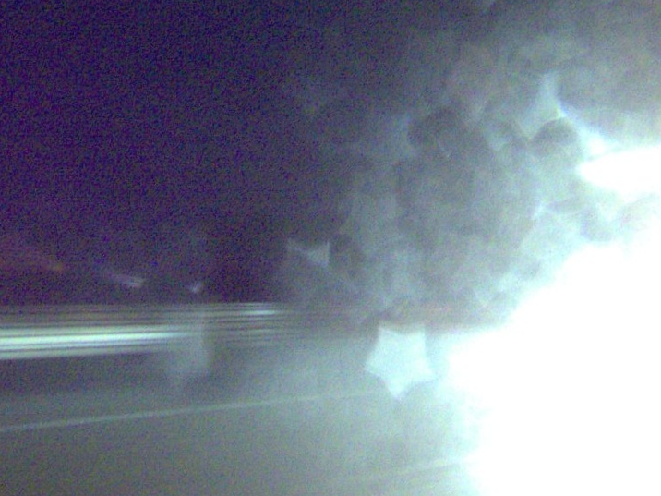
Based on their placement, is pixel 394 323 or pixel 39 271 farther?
pixel 39 271

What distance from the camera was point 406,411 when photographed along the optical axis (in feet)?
34.1

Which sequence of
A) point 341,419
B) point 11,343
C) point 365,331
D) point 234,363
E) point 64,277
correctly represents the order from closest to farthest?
1. point 341,419
2. point 11,343
3. point 234,363
4. point 365,331
5. point 64,277

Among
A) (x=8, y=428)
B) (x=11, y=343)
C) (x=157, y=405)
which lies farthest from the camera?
(x=11, y=343)

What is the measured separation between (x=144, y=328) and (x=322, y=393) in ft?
11.5

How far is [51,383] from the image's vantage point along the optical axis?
12.9 m

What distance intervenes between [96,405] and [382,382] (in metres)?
4.27

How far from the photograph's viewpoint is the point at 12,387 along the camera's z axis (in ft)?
41.1

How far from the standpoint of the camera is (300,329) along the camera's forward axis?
53.4ft

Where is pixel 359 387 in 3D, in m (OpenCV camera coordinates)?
(0.40, 1.85, 12.60)

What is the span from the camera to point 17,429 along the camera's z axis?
898cm

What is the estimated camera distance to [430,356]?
60.2ft

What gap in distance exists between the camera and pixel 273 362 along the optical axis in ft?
53.3

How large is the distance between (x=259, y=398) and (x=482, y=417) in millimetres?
2953

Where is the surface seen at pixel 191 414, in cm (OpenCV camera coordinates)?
(-154, 177, 1003)

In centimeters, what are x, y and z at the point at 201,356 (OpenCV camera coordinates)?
(-255, 206, 1798)

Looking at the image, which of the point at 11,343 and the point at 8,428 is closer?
the point at 8,428

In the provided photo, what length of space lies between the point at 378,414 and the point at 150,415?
8.26 feet

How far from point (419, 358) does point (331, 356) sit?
192 cm

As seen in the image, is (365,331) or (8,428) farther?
(365,331)

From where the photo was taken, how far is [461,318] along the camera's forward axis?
19.2m

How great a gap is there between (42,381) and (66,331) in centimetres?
78

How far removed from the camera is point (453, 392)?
12466 millimetres
